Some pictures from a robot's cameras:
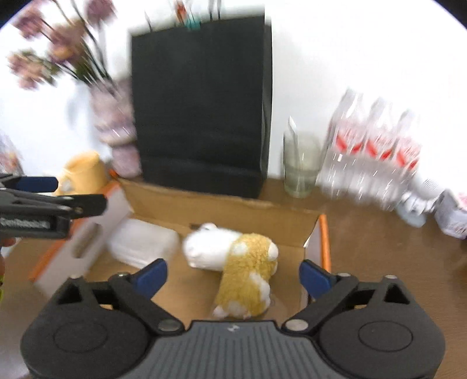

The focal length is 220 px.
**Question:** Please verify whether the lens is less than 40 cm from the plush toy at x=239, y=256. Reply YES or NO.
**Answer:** YES

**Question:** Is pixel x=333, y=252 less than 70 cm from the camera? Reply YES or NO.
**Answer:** YES

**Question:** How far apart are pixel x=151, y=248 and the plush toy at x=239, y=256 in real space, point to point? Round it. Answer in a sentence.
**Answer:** In the real scene, pixel x=151, y=248 and the plush toy at x=239, y=256 are separated by 12 cm, point to point.

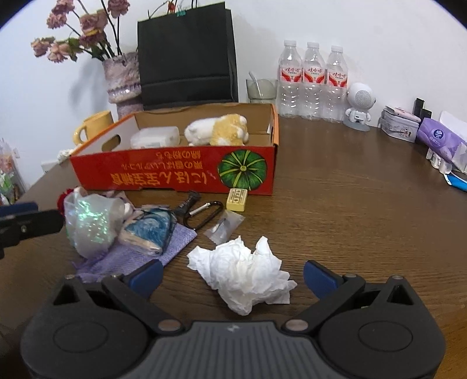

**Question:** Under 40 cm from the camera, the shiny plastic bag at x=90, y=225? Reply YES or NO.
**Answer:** YES

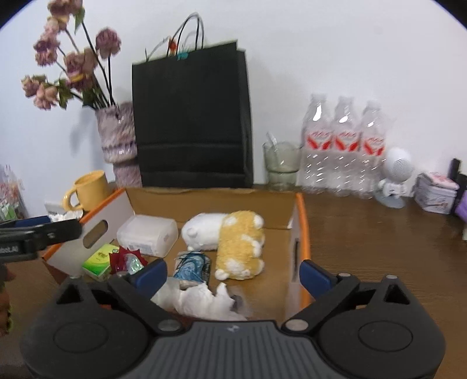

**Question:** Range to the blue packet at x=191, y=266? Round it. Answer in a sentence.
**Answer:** Judging by eye, the blue packet at x=191, y=266 is 27 cm from the camera.

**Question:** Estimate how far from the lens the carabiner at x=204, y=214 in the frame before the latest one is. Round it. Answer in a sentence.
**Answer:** Measured from the camera, the carabiner at x=204, y=214 in the frame before the latest one is 26 cm away.

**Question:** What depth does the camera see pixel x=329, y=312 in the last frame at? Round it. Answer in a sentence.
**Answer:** The distance from the camera to pixel x=329, y=312 in the last frame is 6 cm.

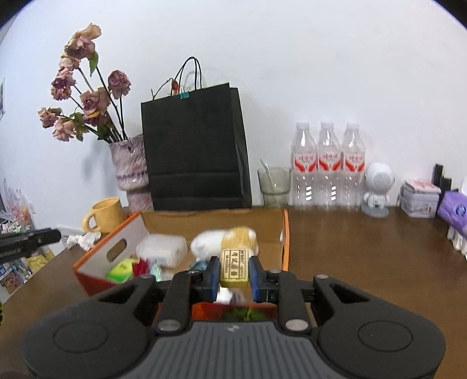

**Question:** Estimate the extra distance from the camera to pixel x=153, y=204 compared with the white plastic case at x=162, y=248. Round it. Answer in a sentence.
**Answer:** Behind the white plastic case at x=162, y=248, at a greater camera distance, sits pixel x=153, y=204, by 25 cm.

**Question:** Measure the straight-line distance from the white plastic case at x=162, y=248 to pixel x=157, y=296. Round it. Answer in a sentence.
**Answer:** Measured in 3D, the distance from the white plastic case at x=162, y=248 to pixel x=157, y=296 is 32 cm.

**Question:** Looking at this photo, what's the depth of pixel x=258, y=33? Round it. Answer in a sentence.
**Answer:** In camera coordinates, pixel x=258, y=33 has a depth of 43 cm.

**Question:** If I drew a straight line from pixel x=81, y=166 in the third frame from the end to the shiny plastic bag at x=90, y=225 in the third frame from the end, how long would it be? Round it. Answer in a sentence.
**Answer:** The estimated distance from the shiny plastic bag at x=90, y=225 in the third frame from the end to pixel x=81, y=166 in the third frame from the end is 19 cm.

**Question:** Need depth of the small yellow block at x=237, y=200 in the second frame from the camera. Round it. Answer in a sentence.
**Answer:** Measured from the camera, the small yellow block at x=237, y=200 in the second frame is 26 cm away.

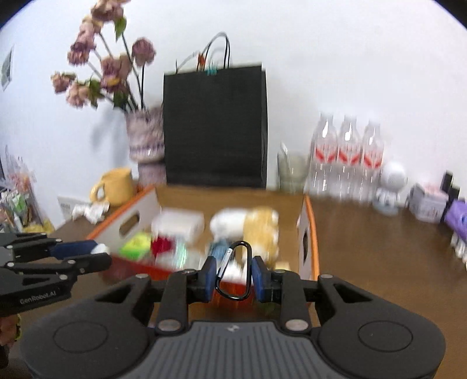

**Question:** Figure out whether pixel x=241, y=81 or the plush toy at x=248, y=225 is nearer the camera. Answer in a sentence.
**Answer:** Of the plush toy at x=248, y=225 and pixel x=241, y=81, the lower depth value goes to the plush toy at x=248, y=225.

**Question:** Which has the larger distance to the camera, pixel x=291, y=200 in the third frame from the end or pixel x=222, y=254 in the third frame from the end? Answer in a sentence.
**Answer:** Of the two, pixel x=291, y=200 in the third frame from the end and pixel x=222, y=254 in the third frame from the end, the farther is pixel x=291, y=200 in the third frame from the end.

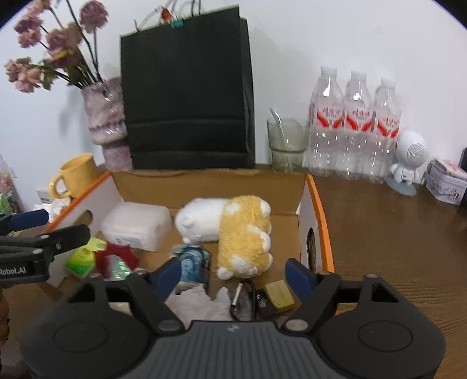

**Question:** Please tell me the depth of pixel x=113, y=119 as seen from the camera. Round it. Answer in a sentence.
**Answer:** Along the camera's viewing axis, pixel x=113, y=119 is 40 cm out.

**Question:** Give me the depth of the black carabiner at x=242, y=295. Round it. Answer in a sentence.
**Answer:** The black carabiner at x=242, y=295 is at a depth of 20 cm.

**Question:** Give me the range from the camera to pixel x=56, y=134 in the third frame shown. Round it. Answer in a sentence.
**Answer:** Measured from the camera, pixel x=56, y=134 in the third frame shown is 66 cm away.

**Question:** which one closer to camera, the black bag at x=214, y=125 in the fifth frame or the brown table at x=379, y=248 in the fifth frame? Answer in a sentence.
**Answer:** Out of the black bag at x=214, y=125 in the fifth frame and the brown table at x=379, y=248 in the fifth frame, closest to the camera is the brown table.

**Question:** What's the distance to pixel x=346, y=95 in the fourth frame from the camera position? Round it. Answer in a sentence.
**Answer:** From the lens, pixel x=346, y=95 in the fourth frame is about 45 cm away.

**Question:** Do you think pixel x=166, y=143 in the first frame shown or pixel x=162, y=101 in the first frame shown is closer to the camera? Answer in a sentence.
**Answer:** Of pixel x=162, y=101 in the first frame shown and pixel x=166, y=143 in the first frame shown, the one nearer the lens is pixel x=162, y=101 in the first frame shown.

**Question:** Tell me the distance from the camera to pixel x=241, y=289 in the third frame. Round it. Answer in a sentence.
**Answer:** The scene depth at pixel x=241, y=289 in the third frame is 26 cm.

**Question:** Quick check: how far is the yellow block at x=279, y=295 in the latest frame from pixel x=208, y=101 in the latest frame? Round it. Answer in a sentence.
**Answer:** The estimated distance from pixel x=208, y=101 in the latest frame to the yellow block at x=279, y=295 in the latest frame is 31 cm.

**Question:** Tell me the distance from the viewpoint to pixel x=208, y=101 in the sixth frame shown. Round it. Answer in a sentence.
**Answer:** The distance between the lens and pixel x=208, y=101 in the sixth frame shown is 33 cm.

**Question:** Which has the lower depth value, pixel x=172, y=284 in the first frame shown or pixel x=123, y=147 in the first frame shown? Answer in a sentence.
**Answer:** Of pixel x=172, y=284 in the first frame shown and pixel x=123, y=147 in the first frame shown, the shallower in depth is pixel x=172, y=284 in the first frame shown.

